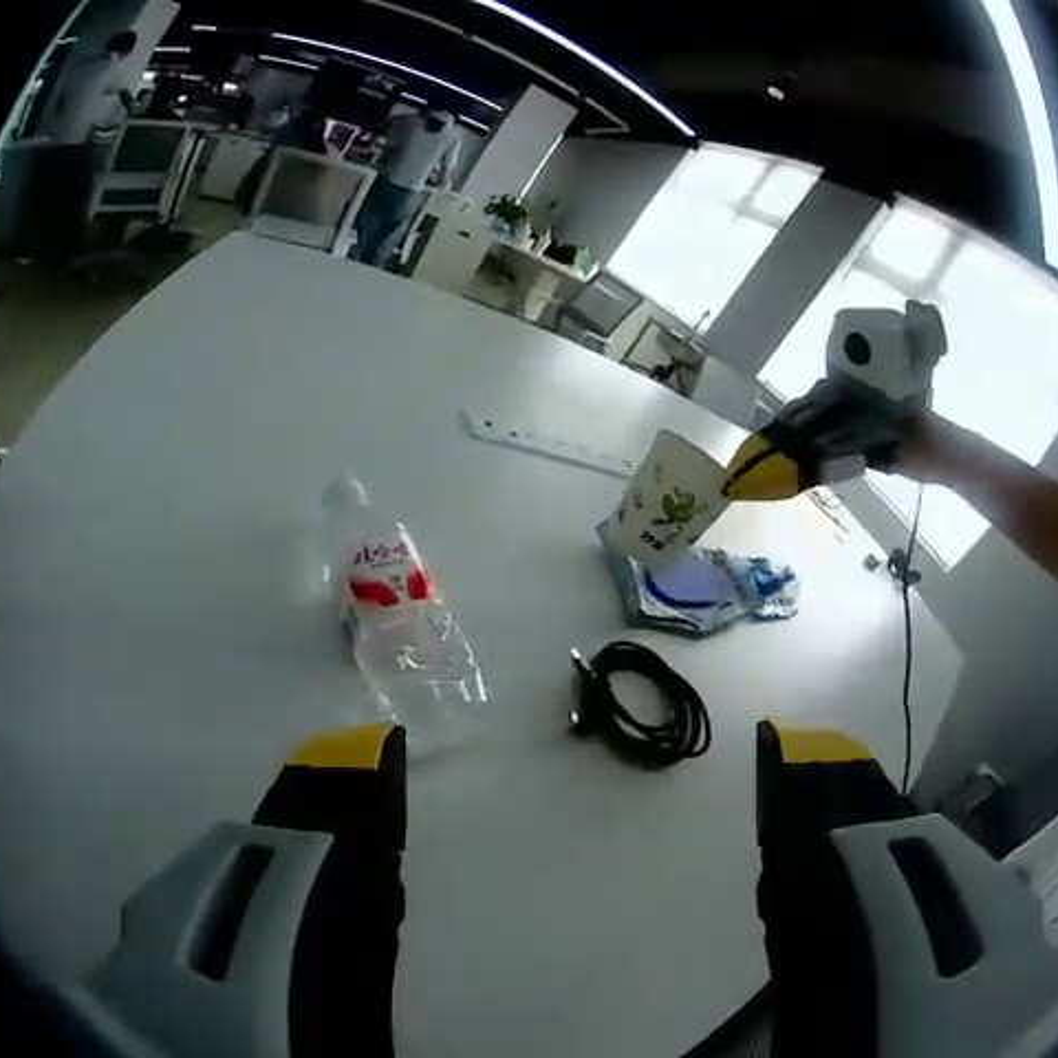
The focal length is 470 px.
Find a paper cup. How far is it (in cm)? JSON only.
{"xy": [673, 501], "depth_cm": 28.7}
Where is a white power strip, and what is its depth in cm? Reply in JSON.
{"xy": [488, 428], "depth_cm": 52.5}
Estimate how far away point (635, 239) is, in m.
3.985
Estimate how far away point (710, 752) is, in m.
0.329
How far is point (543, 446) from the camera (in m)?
0.569
